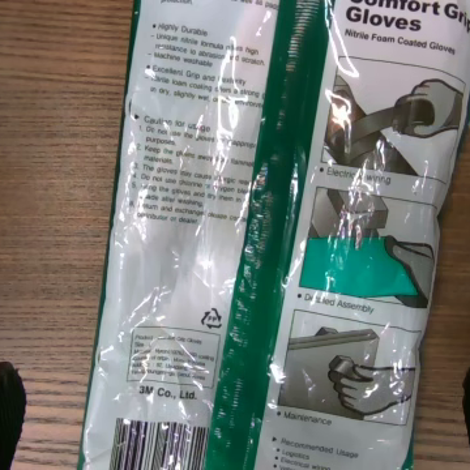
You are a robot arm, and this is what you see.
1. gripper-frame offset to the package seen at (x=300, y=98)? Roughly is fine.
1 inch right, 2 inches up and 4 inches forward to get there.
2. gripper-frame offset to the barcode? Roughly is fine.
1 inch left, 3 inches down and 2 inches forward to get there.
